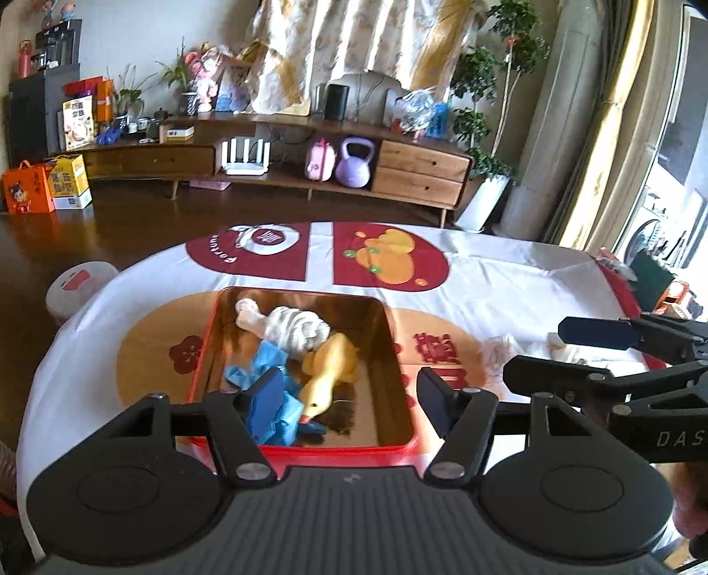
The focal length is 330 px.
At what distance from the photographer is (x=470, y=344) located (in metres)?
0.43

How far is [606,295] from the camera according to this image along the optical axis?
0.56m

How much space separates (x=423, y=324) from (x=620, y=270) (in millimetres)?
607

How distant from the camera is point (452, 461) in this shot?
61 mm

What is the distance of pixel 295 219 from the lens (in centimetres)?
165.1

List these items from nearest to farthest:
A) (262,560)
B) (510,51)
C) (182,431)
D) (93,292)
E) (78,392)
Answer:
(262,560)
(182,431)
(78,392)
(93,292)
(510,51)

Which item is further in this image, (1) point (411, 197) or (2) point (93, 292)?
(1) point (411, 197)

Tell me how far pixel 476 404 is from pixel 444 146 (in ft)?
6.09

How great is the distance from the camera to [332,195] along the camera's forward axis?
75.40 inches

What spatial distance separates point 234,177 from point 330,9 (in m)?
1.07

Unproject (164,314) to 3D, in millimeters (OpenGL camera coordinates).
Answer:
(-234, -24, -371)

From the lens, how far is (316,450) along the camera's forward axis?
219 mm

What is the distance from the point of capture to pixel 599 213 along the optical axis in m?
1.49

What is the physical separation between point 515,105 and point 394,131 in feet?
2.54

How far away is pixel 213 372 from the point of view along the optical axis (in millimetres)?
311

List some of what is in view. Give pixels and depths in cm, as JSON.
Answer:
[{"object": "red tin box", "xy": [310, 451], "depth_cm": 21.7}, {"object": "white tablecloth", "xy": [509, 283], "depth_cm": 57.8}, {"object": "grey-and-white striped plush", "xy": [297, 330], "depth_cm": 32.7}, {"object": "yellow duck toy", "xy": [330, 374], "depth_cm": 30.0}, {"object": "blue cloth", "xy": [290, 414], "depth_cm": 25.5}]

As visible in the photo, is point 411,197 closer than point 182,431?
No

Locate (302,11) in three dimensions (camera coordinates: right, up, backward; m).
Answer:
(-0.253, 1.471, -1.235)
